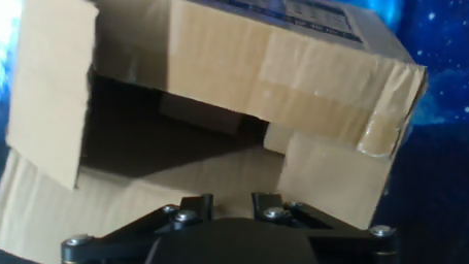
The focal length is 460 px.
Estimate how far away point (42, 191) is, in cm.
26.4
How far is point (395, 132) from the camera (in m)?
0.244
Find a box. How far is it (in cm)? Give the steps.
Position in the image: (143, 20)
Endpoints: (11, 93), (395, 153)
Size in pixels = sqrt((395 - 11)**2 + (153 - 93)**2) = 389 px
Real size ~ 21.0 cm
Distance from the camera = focal length * real size / size in pixels = 460 * 21.0 / 389 = 24.8 cm
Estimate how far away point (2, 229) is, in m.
0.265
